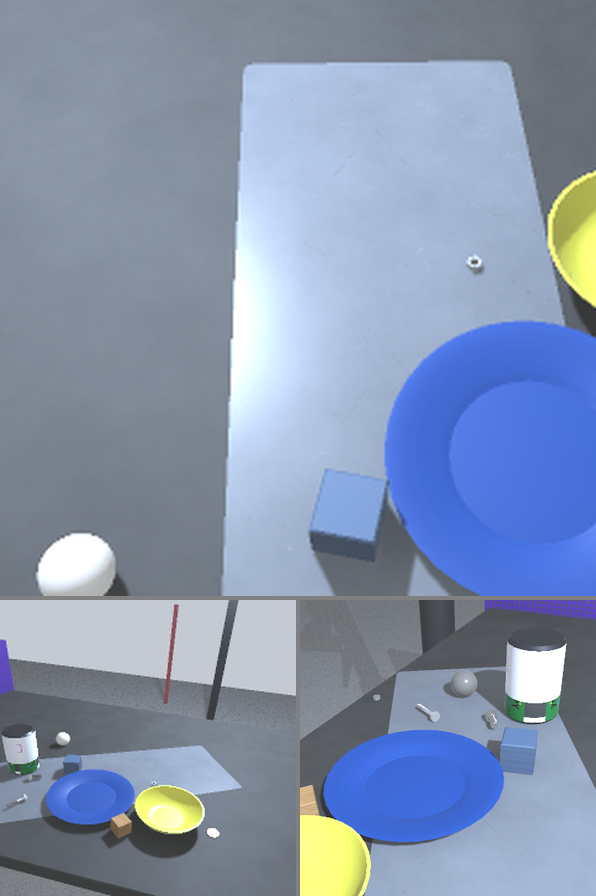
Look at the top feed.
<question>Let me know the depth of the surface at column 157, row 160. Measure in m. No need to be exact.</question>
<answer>0.69 meters.</answer>
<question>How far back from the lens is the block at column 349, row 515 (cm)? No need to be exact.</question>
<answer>48 centimeters.</answer>
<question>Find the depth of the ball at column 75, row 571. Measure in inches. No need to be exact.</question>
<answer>19 inches.</answer>
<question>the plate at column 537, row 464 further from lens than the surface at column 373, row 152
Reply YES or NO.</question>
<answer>NO.</answer>
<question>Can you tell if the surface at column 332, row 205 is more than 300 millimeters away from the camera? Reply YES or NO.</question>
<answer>YES.</answer>
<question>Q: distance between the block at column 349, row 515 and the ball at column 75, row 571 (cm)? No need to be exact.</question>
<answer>15 centimeters.</answer>
